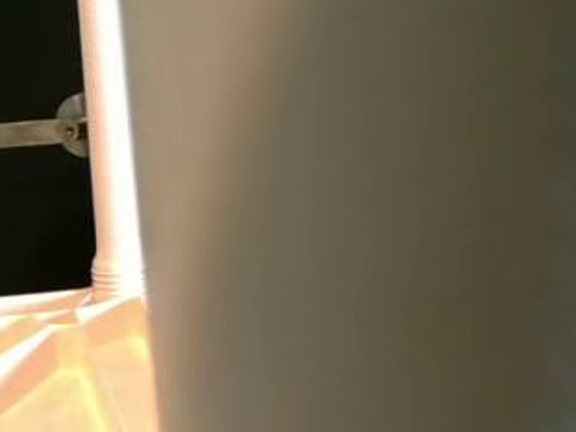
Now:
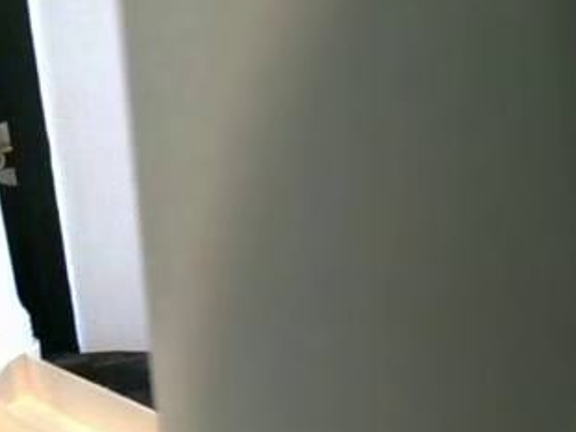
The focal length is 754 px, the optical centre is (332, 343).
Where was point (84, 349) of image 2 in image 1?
hidden
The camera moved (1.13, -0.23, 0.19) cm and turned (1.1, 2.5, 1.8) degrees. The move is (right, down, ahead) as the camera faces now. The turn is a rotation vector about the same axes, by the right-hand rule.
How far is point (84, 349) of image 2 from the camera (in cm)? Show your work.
Match in image 1: hidden, so can't triangulate
Estimated depth ≈ 58.0 cm
